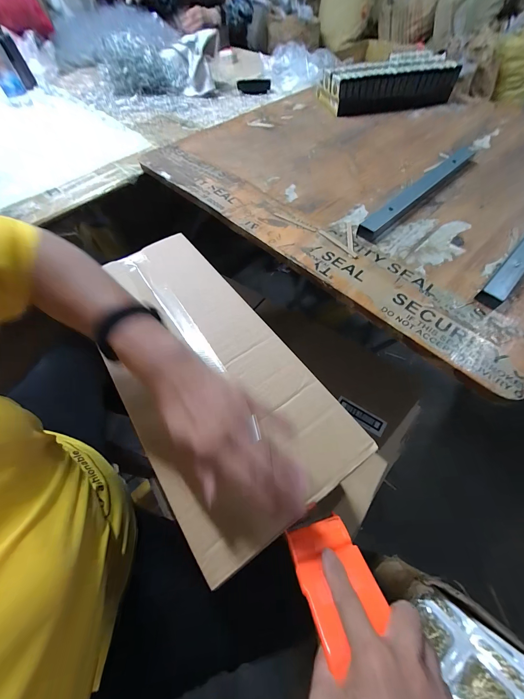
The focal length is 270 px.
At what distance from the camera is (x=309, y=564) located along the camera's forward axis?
250 mm

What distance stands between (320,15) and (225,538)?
2.868 m

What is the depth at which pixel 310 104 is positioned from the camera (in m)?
0.816

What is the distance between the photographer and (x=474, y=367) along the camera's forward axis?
0.342m

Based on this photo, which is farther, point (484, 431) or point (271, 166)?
point (484, 431)

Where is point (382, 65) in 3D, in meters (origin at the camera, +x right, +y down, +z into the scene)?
(0.337, -0.796, 0.758)

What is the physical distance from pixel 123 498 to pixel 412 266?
0.582 m

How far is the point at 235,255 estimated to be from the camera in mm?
1475

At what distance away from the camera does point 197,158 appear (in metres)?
0.650

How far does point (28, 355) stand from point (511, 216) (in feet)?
3.557

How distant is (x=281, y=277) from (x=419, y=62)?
3.057ft

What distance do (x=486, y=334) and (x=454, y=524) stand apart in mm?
1060

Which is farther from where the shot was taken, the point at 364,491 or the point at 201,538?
the point at 364,491

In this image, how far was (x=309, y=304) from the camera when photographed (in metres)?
1.406

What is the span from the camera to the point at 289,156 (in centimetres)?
64.9

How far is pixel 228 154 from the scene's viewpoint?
0.645 meters

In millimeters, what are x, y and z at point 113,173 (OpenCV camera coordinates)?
(-369, -436, 670)

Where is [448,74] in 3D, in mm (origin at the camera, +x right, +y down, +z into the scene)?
(497, -730, 719)

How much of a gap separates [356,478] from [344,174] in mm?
652

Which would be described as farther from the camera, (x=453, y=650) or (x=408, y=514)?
(x=408, y=514)

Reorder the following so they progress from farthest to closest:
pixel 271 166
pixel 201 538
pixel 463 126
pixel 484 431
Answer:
1. pixel 484 431
2. pixel 463 126
3. pixel 271 166
4. pixel 201 538

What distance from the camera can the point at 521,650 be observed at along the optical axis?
0.414m

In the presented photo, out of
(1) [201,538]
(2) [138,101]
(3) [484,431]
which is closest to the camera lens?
(1) [201,538]
